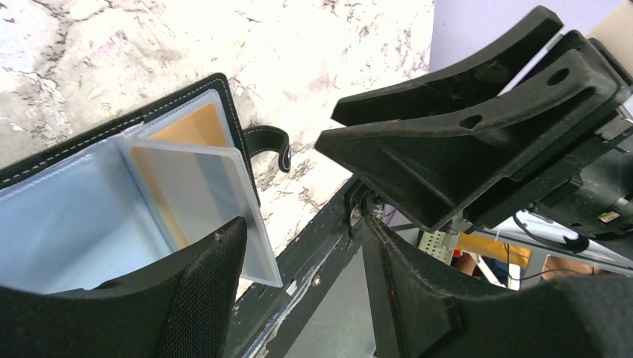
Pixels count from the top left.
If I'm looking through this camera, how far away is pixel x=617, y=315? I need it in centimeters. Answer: 3.2 centimeters
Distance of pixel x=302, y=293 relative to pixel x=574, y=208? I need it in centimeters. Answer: 25.8 centimeters
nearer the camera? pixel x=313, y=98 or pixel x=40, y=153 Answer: pixel x=40, y=153
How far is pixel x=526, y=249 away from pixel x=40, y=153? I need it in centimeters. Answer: 87.7 centimeters
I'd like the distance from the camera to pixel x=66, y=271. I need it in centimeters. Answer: 13.2 centimeters
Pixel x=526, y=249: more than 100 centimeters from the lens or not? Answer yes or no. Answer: no
